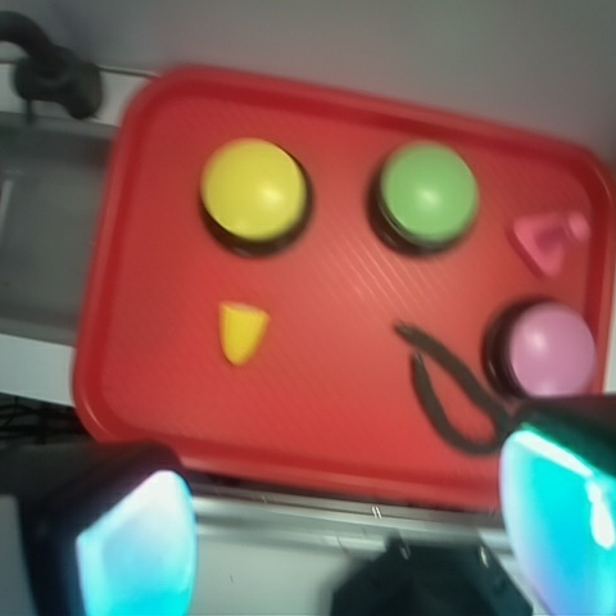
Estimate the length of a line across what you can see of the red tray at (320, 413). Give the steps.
Real size ≈ 31.6 cm
Edges: (316, 489), (388, 101)
Apparent size = √((388 − 316)² + (489 − 101)²) = 395 px
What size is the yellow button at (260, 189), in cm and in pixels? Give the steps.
Real size ≈ 7.6 cm
Edges: (202, 189), (306, 189)
Apparent size = 306 − 202 = 104 px
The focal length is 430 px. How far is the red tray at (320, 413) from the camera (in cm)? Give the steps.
Distance from the camera = focal length × real size ÷ apparent size = 430 × 31.6 ÷ 395 = 34.4 cm
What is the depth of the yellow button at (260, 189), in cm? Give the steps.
Distance from the camera = focal length × real size ÷ apparent size = 430 × 7.6 ÷ 104 = 31.4 cm
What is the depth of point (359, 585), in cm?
29.0
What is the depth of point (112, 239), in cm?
31.4
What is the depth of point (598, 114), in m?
0.333
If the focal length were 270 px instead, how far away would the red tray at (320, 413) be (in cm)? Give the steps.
Distance from the camera = focal length × real size ÷ apparent size = 270 × 31.6 ÷ 395 = 21.6 cm
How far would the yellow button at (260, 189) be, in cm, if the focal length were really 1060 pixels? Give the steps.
Distance from the camera = focal length × real size ÷ apparent size = 1060 × 7.6 ÷ 104 = 77.5 cm
